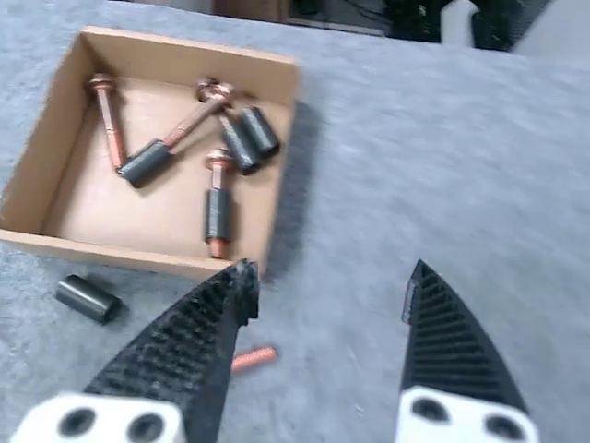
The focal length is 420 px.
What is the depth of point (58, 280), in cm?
26.8
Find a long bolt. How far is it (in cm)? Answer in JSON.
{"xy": [101, 83], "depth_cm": 30.4}
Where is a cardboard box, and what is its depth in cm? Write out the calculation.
Position in the image: (68, 208)
Edge pixels: (31, 134), (282, 174)
Size in the image = sqrt((282 - 31)**2 + (174 - 134)**2) = 254 px
Real size ~ 16.0 cm
Distance from the camera = focal length * real size / size in the image = 420 * 16.0 / 254 = 26.5 cm
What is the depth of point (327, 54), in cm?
32.9
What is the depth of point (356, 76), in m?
0.323
